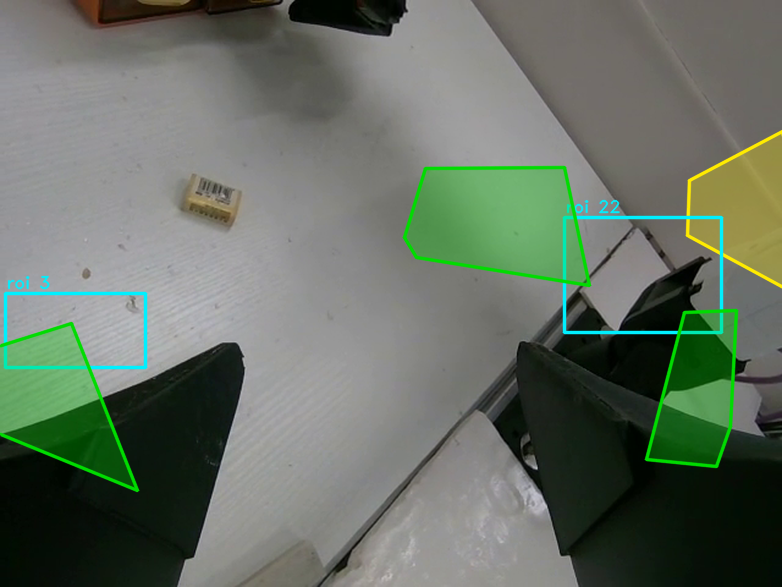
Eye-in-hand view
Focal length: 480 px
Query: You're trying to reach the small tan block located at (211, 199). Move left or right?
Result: Looks like left.
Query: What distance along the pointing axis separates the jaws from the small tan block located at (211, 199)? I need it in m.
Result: Still 0.155 metres.
